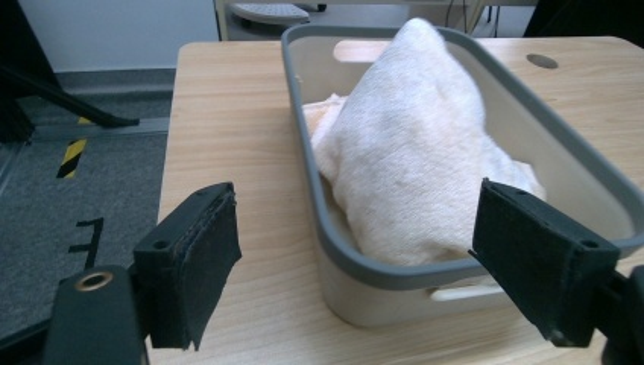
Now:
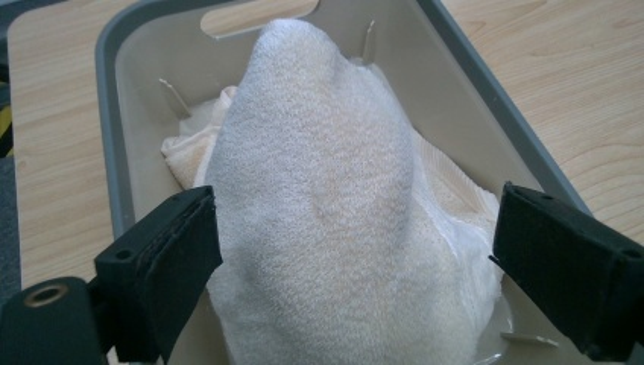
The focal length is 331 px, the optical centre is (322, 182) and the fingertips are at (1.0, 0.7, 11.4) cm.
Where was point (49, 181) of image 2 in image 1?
[193, 128]
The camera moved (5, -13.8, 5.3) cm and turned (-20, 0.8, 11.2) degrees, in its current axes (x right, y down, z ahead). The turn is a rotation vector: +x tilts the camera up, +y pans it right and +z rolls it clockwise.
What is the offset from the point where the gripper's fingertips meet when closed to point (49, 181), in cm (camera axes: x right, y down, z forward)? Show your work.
Match in image 1: (193, 128)
Lens distortion: small
Without the rotation = (193, 128) rotated by (20, -0.8, -11.2) degrees = (151, 29)
Parallax in y = 29 - 181 = -152 px
Pixels from centre = 29 - 182 = -153 px
Depth = (focal length · move down - pixels from centre · move ahead) / parallax = (331 · (-13.8) - (-153) · 5.3) / (-152) = (-4567.8 - (-810.9)) / (-152) = -3756.9 / (-152) = 24.7 cm
Right of the camera ≈ -20.6 cm
Down from the camera ≈ -0.1 cm
From the fingertips = (right, down, depth) - fingertips = (-20.6, -0.1, 24.7) - (1.0, 0.7, 11.4) = (-21.6, -0.8, 13.3) cm
Between the fingers? no
